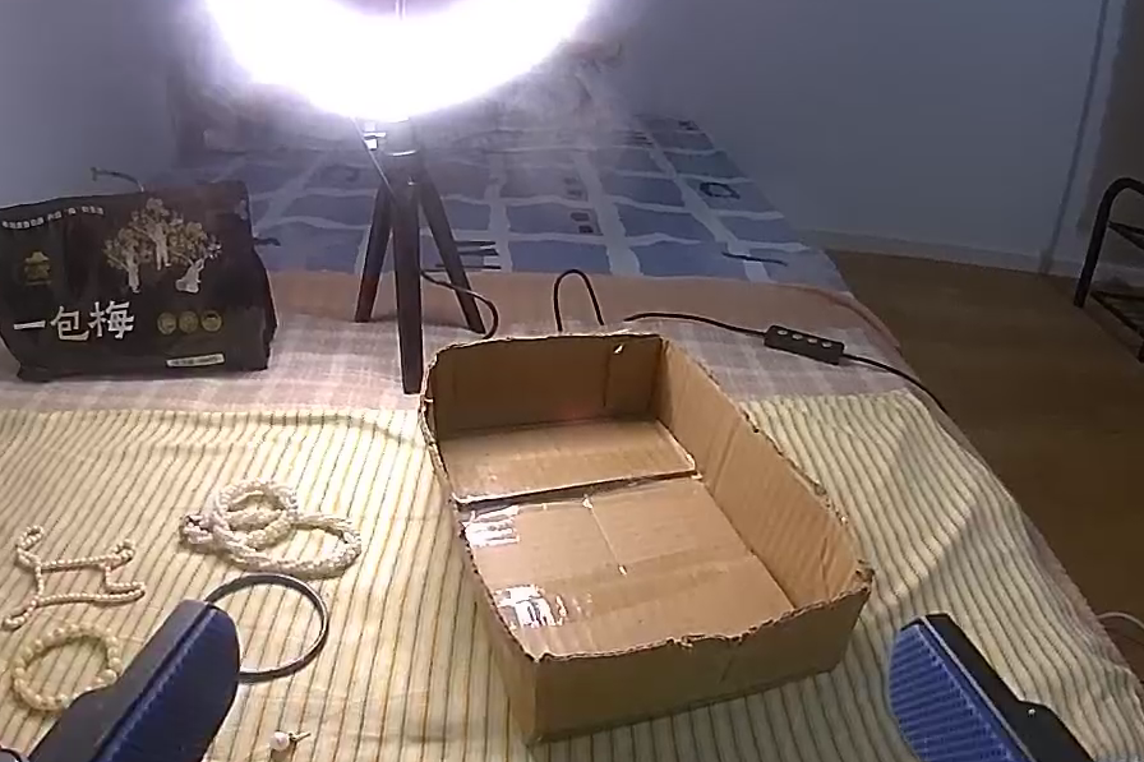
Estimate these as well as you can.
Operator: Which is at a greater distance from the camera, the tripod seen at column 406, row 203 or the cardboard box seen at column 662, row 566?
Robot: The tripod.
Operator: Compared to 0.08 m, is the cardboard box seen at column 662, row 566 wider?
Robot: Yes.
